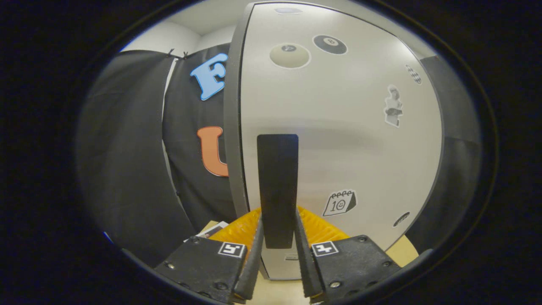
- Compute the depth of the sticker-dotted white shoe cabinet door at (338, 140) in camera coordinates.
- Around 0.128 metres.
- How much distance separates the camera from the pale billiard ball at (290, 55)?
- Around 0.107 metres.
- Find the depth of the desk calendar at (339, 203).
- Around 0.146 metres.
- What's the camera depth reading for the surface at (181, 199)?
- Around 0.791 metres.
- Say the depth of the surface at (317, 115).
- Around 0.124 metres.
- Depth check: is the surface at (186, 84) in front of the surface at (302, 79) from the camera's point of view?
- No.
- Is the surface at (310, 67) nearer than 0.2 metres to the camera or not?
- Yes.
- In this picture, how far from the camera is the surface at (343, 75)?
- Around 0.109 metres.
